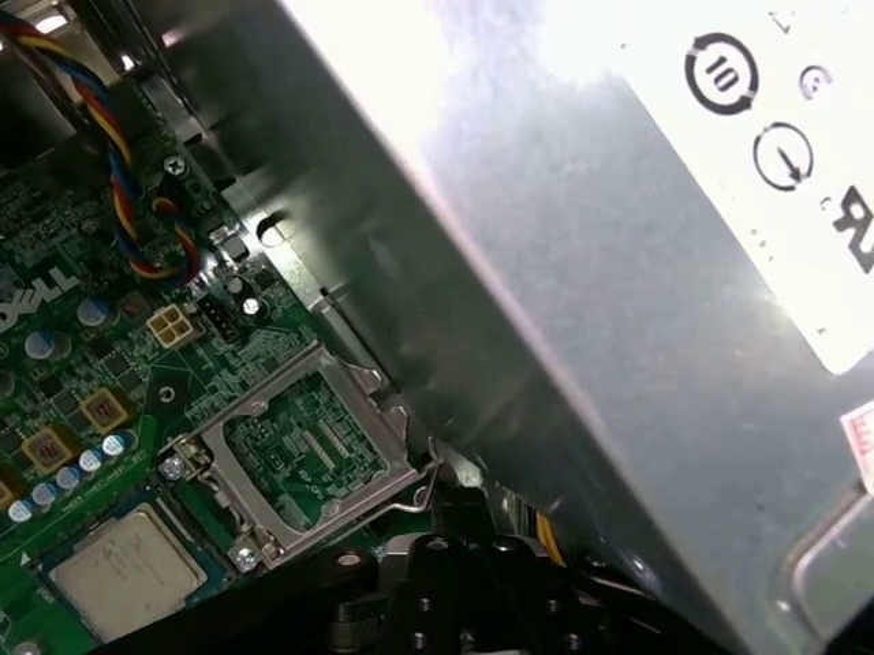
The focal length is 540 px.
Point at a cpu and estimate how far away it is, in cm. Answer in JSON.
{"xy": [130, 572], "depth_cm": 15.7}
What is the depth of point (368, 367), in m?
0.18
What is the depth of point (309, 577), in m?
0.10
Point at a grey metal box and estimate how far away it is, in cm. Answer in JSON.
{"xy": [615, 274], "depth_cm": 4.0}
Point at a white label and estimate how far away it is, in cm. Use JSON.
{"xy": [820, 176], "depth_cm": 4.4}
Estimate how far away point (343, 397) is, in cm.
17.7
